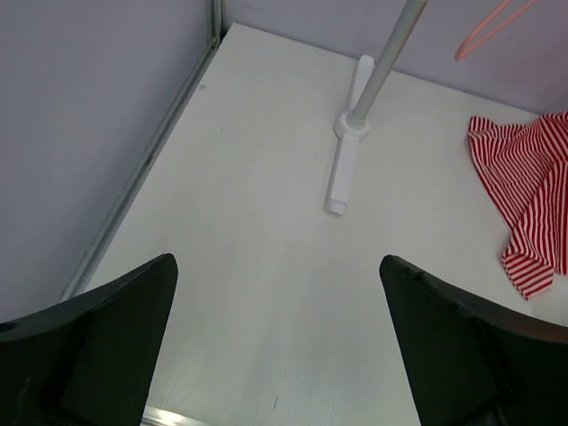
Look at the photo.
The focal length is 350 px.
pixel x=257, y=42 camera range	72 cm
pixel x=30, y=135 vs pixel x=451, y=383 closest	pixel x=451, y=383
pixel x=358, y=15 distance from viewpoint	66 cm
